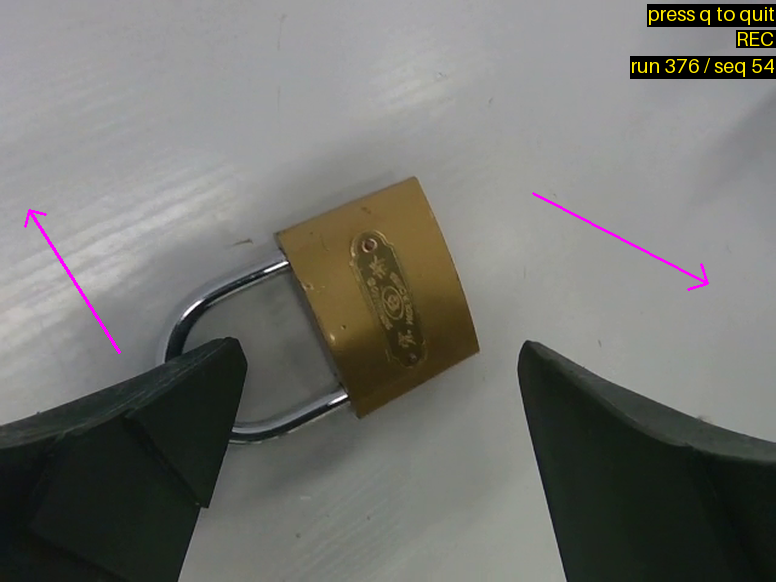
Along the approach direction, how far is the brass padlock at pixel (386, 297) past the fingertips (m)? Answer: 0.014 metres
